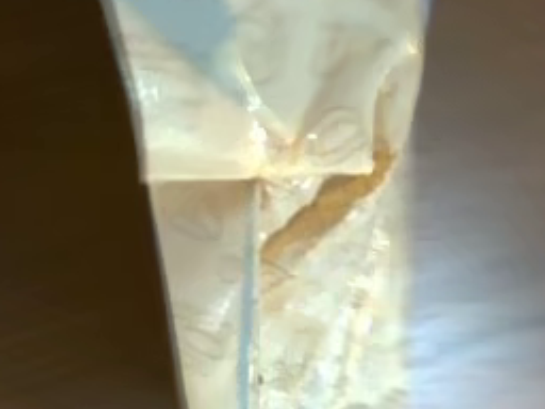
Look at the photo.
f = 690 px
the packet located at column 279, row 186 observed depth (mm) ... 193
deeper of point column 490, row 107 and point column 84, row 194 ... point column 490, row 107
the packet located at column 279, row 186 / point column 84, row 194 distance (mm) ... 53
